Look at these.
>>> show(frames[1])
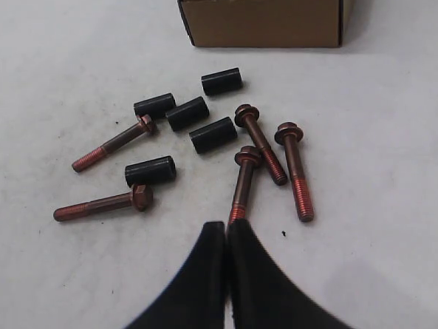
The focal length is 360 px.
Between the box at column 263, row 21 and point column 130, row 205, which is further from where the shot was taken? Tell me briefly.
The box at column 263, row 21 is more distant.
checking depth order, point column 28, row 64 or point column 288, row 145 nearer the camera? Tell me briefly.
It's point column 288, row 145.
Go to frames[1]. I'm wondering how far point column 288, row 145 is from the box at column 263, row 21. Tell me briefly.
Around 0.135 m.
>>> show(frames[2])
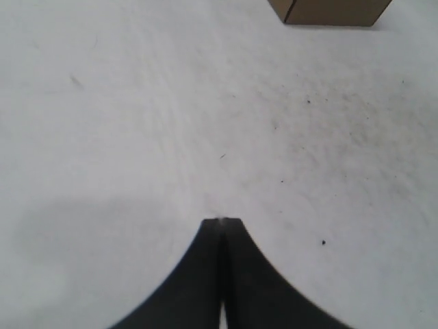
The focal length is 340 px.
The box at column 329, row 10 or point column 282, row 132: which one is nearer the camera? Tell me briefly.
Point column 282, row 132 is closer.
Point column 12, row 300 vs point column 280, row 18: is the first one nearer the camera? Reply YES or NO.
YES
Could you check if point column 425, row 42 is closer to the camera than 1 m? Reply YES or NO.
YES
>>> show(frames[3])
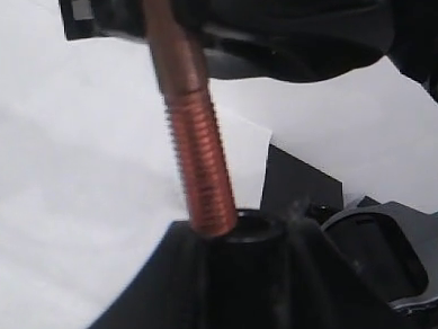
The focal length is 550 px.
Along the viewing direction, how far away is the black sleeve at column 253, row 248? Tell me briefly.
The camera is 0.102 m from the black sleeve at column 253, row 248.
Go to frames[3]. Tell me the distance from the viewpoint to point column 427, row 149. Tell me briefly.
That's 0.679 m.
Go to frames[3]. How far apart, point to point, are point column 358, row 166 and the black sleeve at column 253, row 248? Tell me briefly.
It's about 0.640 m.
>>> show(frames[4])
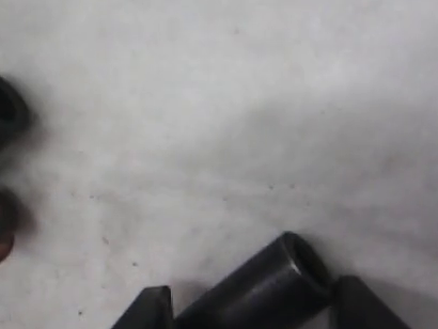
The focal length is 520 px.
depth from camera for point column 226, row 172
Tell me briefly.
0.117 m or so.
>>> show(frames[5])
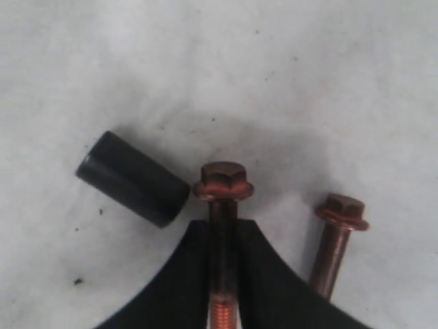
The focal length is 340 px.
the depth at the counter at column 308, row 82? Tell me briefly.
I'd estimate 0.179 m.
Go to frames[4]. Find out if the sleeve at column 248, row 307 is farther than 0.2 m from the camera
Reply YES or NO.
NO
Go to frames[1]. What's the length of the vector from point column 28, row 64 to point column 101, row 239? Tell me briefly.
Just about 0.296 m.
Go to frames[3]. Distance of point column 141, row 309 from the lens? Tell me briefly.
Estimated at 0.084 m.
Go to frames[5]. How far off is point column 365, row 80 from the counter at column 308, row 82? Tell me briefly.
Somewhere around 0.034 m.
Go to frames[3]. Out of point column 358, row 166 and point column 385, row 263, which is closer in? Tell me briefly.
Point column 385, row 263 is nearer the lens.
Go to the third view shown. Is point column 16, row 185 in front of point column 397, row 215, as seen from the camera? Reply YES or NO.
NO
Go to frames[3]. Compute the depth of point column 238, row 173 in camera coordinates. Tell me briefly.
I'd estimate 0.634 m.
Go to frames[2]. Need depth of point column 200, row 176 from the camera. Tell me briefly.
I'd estimate 0.240 m.
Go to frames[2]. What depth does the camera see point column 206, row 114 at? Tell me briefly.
It's about 0.279 m away.
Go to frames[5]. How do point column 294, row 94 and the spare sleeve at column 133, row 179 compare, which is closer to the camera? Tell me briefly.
The spare sleeve at column 133, row 179 is closer.
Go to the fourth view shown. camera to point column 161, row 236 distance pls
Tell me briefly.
Somewhere near 0.123 m.
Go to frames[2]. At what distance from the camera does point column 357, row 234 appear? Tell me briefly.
It's 0.255 m away.
